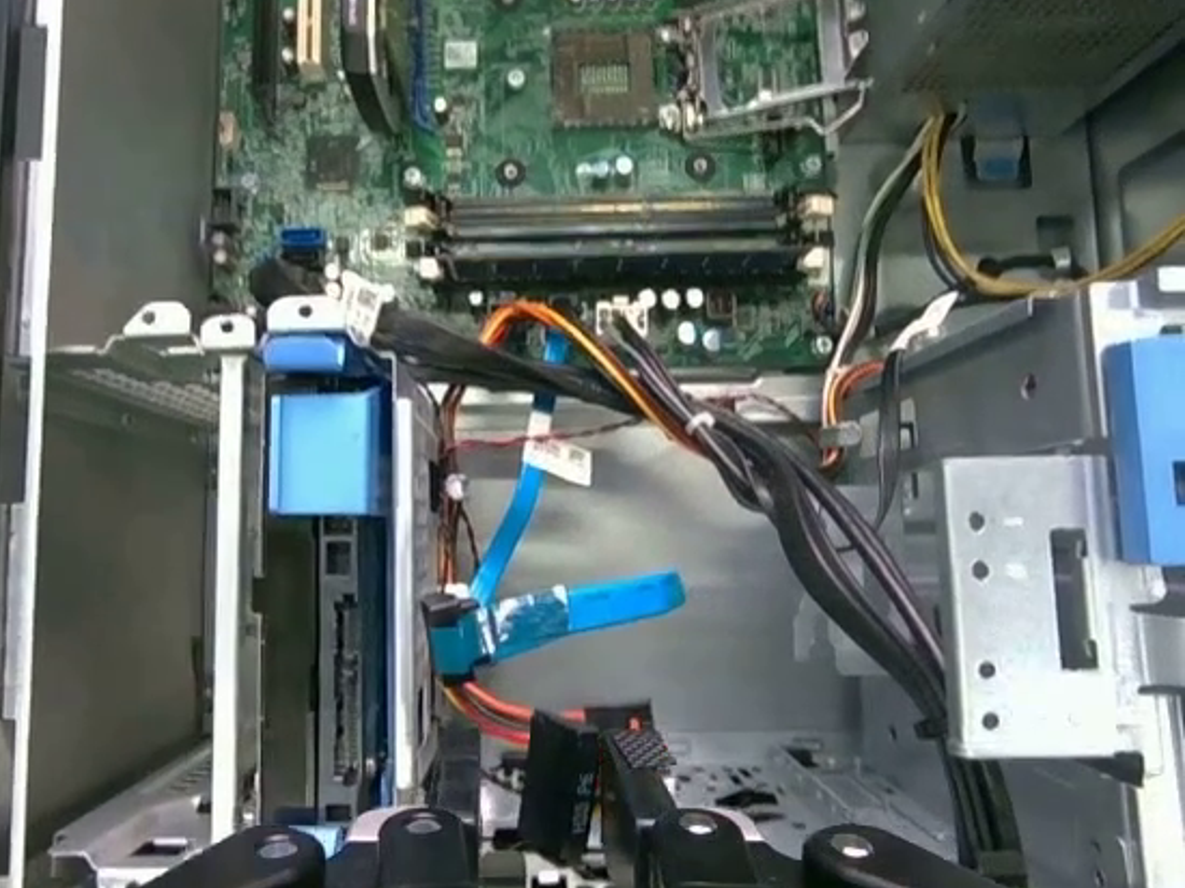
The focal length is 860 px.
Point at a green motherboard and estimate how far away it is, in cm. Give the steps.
Position in the image: (541, 72)
Opposite edges: (218, 141), (824, 141)
Apparent size = 824 − 218 = 606 px
Physical size ≈ 24.1 cm
Distance = focal length × physical size ÷ apparent size = 860 × 24.1 ÷ 606 = 34.2 cm
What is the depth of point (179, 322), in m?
0.19
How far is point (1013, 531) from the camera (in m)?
0.17
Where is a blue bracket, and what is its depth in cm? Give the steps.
Position in the image: (1145, 369)
Opposite edges: (1144, 339), (1144, 563)
Apparent size = 563 − 339 = 224 px
Physical size ≈ 4.5 cm
Distance = focal length × physical size ÷ apparent size = 860 × 4.5 ÷ 224 = 17.3 cm
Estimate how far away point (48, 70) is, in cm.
19.1
